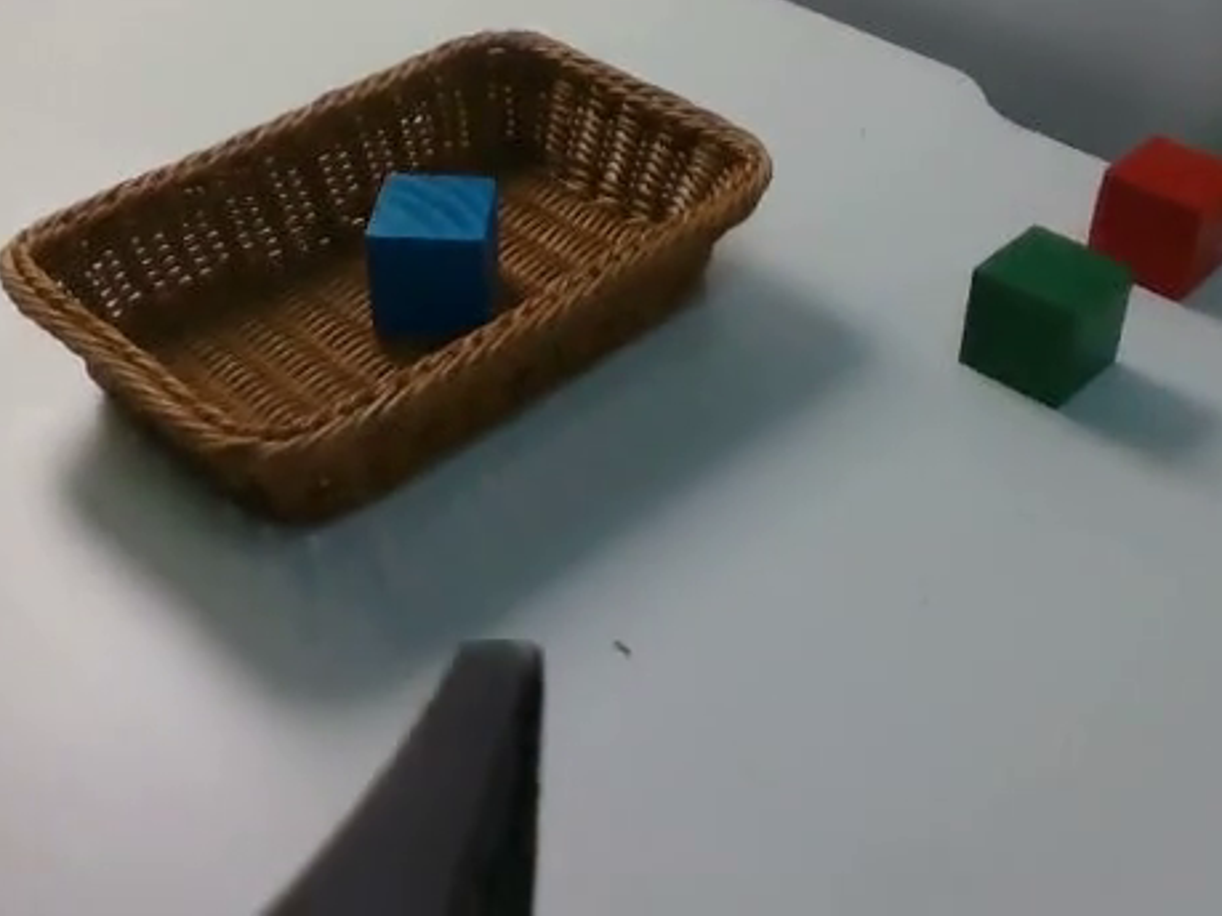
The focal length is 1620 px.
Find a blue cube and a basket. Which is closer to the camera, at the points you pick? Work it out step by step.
Blue cube: at (435, 254), depth ≈ 67.3 cm
Basket: at (288, 475), depth ≈ 57.7 cm
Depths: 57.7 < 67.3
Closer to the camera: basket
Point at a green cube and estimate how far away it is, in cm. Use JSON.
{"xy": [1050, 315], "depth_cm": 66.6}
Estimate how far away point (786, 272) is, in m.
0.77
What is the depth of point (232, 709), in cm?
55.0
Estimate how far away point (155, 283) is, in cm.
70.8
